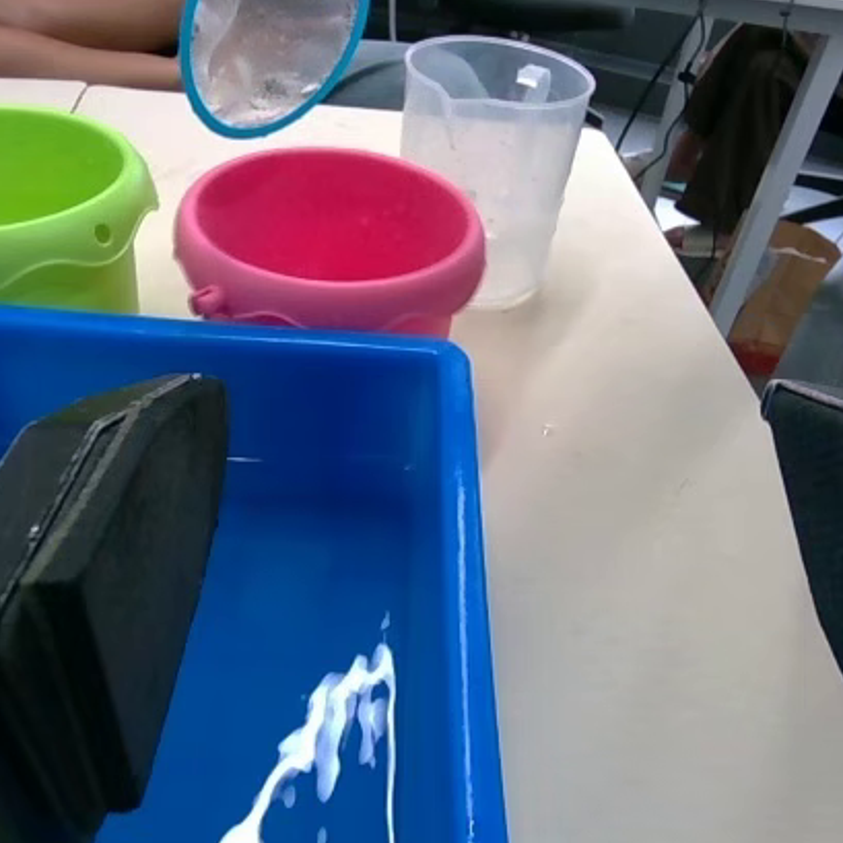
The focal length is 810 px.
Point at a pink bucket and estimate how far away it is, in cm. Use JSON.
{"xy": [355, 240], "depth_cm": 36.6}
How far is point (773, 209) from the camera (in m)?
1.26
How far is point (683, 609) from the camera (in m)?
0.30
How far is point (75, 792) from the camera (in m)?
0.07
